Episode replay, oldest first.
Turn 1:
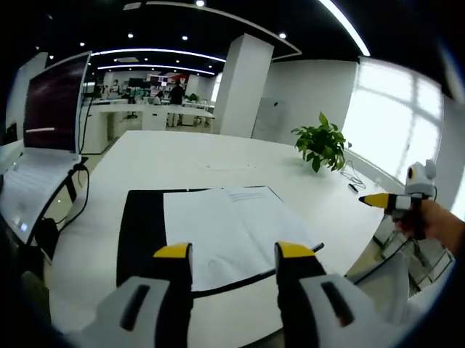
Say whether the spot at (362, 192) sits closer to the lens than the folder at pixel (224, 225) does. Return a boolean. false
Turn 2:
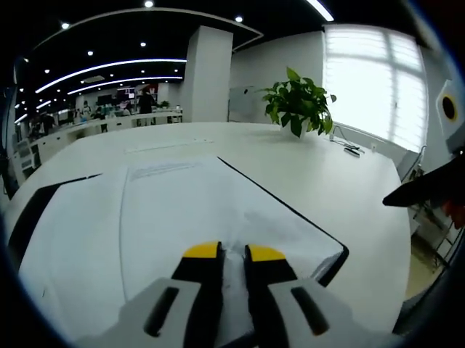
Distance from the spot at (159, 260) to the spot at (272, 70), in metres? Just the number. 3.37
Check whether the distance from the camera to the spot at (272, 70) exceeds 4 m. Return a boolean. false
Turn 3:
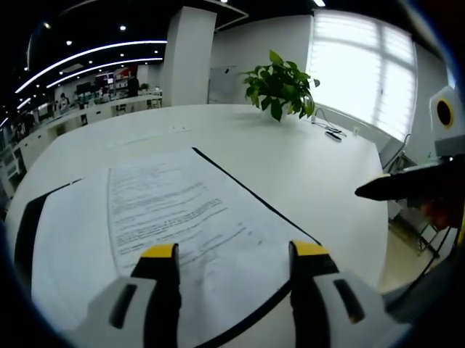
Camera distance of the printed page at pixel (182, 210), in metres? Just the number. 0.17
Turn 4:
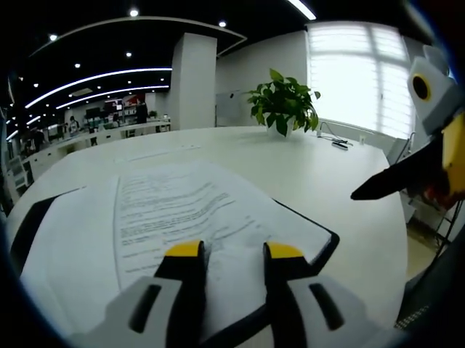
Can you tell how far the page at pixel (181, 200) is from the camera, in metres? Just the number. 0.18
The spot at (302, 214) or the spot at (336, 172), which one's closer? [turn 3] spot at (302, 214)
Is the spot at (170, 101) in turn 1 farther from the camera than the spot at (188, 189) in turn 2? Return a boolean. true
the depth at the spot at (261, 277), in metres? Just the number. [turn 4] 0.09
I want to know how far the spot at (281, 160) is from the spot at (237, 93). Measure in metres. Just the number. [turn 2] 3.39
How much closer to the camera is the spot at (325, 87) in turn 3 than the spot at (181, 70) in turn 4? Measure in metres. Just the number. 0.49
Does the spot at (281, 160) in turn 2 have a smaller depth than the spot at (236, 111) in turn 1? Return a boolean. true
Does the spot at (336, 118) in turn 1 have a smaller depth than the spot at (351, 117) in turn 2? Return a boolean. false
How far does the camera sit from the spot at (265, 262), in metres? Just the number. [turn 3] 0.12
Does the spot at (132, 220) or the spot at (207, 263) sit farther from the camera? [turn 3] spot at (132, 220)
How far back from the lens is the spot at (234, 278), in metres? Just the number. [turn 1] 0.23
